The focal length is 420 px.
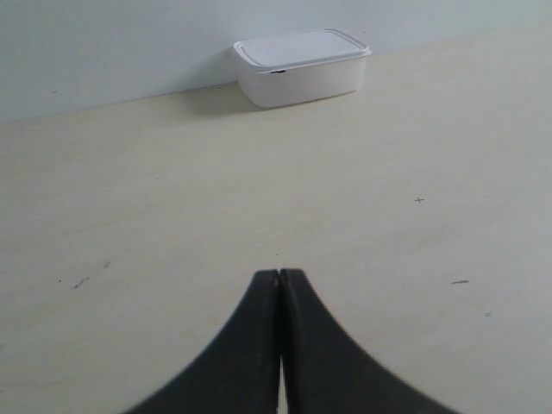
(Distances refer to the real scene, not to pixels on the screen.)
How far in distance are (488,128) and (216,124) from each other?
1.146 feet

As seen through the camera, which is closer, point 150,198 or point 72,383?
point 72,383

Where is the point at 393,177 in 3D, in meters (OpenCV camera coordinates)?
(0.128, -0.011, 0.458)

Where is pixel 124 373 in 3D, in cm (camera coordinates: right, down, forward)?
(-10.0, 12.4, 28.7)

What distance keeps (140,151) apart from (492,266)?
40.1 cm

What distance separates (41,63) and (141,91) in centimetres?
13.4

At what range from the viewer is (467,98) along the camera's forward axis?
0.608 meters

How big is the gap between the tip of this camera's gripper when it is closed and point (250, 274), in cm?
23.8

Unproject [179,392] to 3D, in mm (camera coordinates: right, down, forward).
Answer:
(-14, 30, 63)

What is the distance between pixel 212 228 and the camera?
402 mm

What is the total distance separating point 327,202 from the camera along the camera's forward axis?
428 millimetres

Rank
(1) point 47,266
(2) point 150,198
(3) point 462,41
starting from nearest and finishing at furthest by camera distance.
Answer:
1. (1) point 47,266
2. (2) point 150,198
3. (3) point 462,41

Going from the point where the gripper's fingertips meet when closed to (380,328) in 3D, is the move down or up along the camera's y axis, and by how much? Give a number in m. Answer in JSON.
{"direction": "down", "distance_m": 0.069}

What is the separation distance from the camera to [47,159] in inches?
20.42

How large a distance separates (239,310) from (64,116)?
2.000 ft

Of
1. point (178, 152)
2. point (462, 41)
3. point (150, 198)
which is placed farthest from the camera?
point (462, 41)

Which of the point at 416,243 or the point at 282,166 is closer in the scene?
the point at 416,243

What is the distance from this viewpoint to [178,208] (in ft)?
1.409

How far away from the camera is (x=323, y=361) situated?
7.3 centimetres

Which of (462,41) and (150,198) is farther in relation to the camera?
(462,41)

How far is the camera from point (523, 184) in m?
0.438

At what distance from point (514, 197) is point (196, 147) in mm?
354

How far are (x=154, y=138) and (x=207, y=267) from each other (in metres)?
0.250

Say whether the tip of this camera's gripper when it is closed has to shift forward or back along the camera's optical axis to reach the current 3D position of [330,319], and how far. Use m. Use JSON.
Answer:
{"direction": "back", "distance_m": 0.031}

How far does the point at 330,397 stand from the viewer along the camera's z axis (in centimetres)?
6.1

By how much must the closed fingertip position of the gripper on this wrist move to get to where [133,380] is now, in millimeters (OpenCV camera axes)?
(-94, 95, 162)

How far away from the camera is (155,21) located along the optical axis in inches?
23.53
